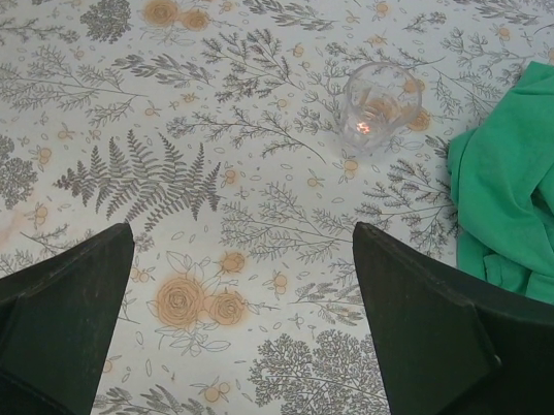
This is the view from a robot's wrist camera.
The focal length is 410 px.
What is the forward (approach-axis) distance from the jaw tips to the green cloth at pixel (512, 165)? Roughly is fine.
14 centimeters.

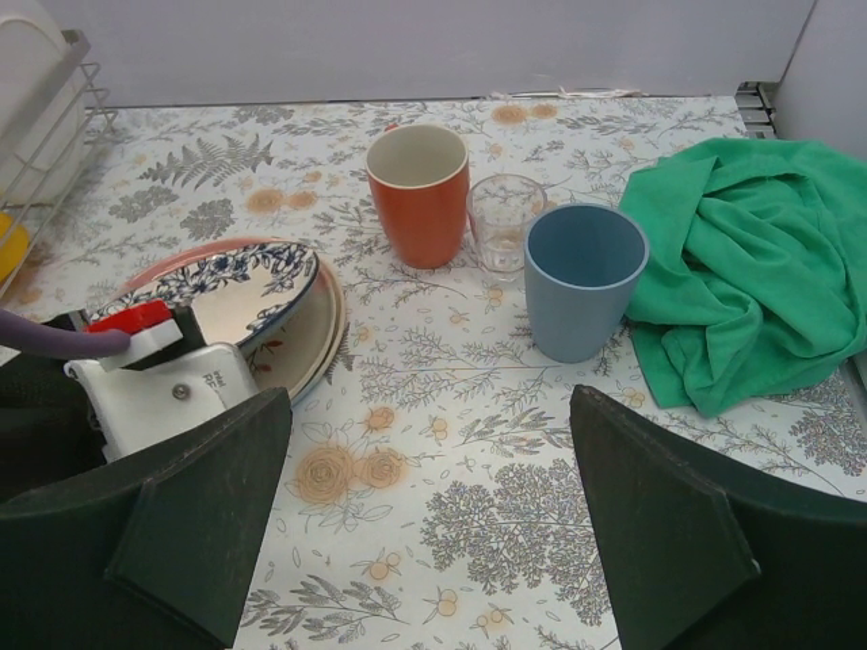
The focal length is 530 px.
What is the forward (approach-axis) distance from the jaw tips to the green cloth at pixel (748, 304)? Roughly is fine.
15 centimeters.

